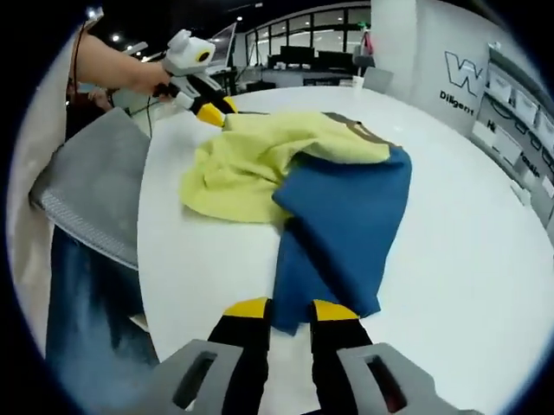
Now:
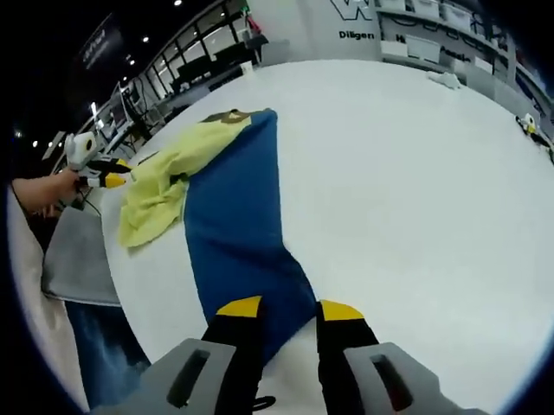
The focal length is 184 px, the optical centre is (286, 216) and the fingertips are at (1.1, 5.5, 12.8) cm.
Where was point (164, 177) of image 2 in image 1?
[293, 154]
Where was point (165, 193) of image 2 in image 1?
[284, 172]
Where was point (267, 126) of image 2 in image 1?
[402, 167]
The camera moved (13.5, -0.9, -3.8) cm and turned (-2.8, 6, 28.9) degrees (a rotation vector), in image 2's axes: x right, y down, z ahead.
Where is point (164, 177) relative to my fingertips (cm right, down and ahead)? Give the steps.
Same point in image 1: (293, 154)
Lens distortion: too large to triangulate
Depth by eye ≈ 22.8 cm
Right of the camera ≈ -18.4 cm
Down from the camera ≈ -5.9 cm
From the fingertips = (right, down, depth) - fingertips = (-18.4, -5.9, 22.8) - (1.1, 5.5, 12.8) = (-19.5, -11.4, 10.0) cm
Would the fingertips close on that exact spot? no
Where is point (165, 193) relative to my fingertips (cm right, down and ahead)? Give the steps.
Same point in image 1: (284, 172)
Lens distortion: too large to triangulate
Depth by eye ≈ 22.9 cm
Right of the camera ≈ -18.1 cm
Down from the camera ≈ -3.5 cm
From the fingertips = (right, down, depth) - fingertips = (-18.1, -3.5, 22.9) - (1.1, 5.5, 12.8) = (-19.2, -9.0, 10.1) cm
Would the fingertips close on that exact spot? no
